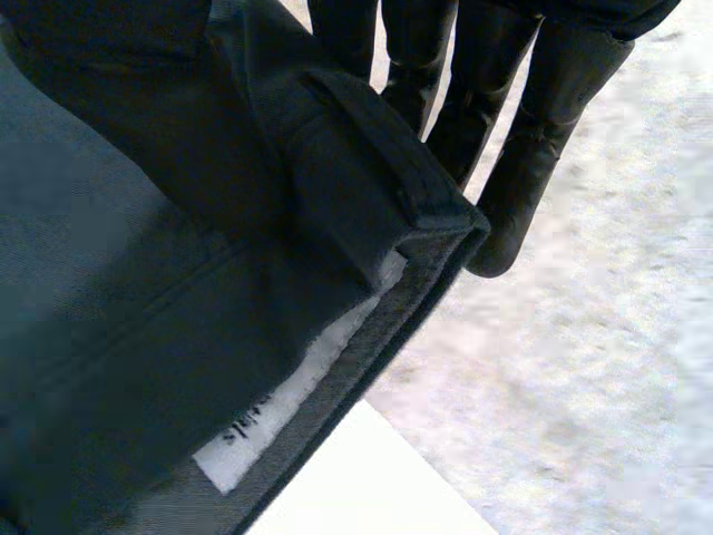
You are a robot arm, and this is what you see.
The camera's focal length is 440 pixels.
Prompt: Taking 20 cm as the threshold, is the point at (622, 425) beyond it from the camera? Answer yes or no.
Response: yes

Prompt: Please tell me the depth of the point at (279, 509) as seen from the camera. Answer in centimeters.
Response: Depth: 38.9 cm.

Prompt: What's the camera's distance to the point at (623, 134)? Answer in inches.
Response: It's 19.3 in away.

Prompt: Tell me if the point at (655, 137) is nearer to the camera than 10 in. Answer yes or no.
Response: no

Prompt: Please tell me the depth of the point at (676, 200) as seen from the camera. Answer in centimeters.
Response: Close to 47.3 cm.

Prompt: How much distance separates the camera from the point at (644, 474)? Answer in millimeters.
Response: About 489 mm from the camera.

